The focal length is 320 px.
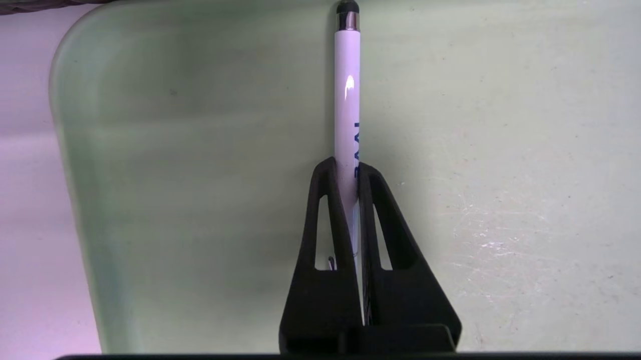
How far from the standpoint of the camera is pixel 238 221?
130 mm

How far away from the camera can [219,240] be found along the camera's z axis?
0.432ft

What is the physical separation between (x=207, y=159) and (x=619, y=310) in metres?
0.175

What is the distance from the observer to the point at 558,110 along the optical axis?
0.380ft

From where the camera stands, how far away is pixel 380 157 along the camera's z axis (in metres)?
0.122

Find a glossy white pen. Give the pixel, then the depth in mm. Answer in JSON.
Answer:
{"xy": [347, 100], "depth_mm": 116}

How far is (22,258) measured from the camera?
0.141 meters

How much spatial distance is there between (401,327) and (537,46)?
0.358 ft

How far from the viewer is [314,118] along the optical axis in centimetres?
12.1

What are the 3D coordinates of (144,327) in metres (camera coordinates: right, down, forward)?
(-0.077, 0.064, 0.141)

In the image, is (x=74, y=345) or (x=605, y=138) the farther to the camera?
(x=74, y=345)

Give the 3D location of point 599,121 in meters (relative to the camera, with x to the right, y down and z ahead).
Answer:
(0.101, -0.022, 0.116)

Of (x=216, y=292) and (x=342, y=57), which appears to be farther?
(x=216, y=292)

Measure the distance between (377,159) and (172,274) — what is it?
98 millimetres

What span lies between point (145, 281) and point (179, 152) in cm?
5.9

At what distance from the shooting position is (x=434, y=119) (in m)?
0.119

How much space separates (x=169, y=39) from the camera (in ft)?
0.387
